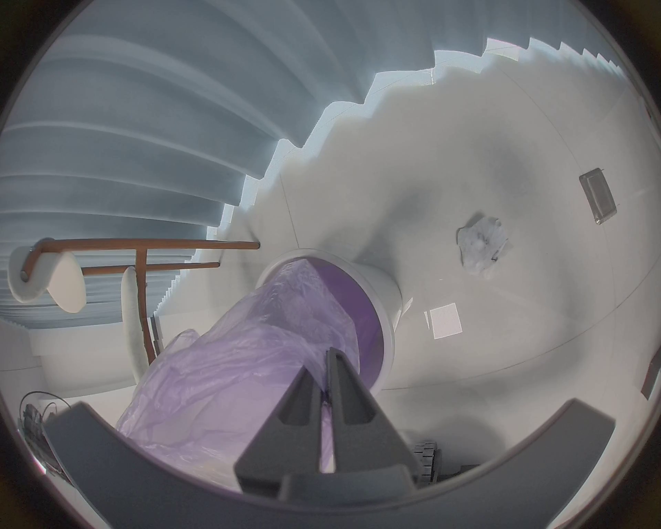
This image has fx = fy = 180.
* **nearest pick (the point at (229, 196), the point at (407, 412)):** point at (407, 412)
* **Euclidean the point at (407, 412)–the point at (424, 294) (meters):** 0.32
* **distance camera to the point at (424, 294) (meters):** 0.36
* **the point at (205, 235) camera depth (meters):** 0.82
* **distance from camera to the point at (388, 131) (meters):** 0.38
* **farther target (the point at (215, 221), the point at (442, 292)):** point at (215, 221)
